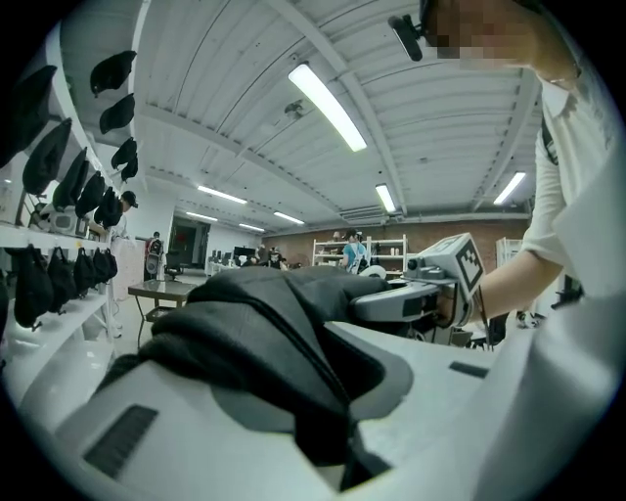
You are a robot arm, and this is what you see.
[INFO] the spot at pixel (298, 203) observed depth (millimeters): 4191
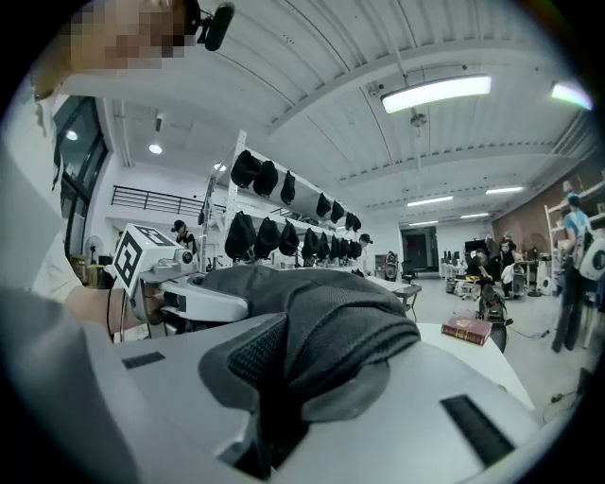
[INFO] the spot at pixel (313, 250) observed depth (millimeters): 1137
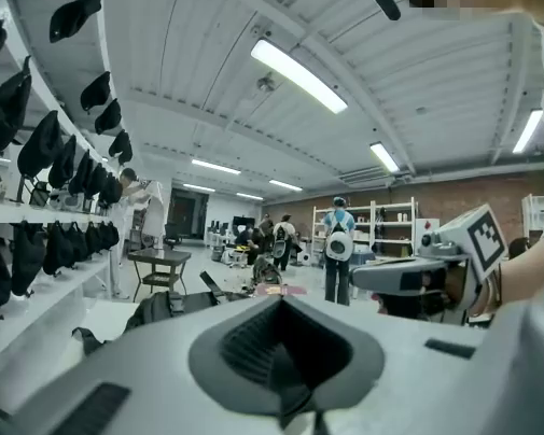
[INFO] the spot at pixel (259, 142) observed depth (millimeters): 2861
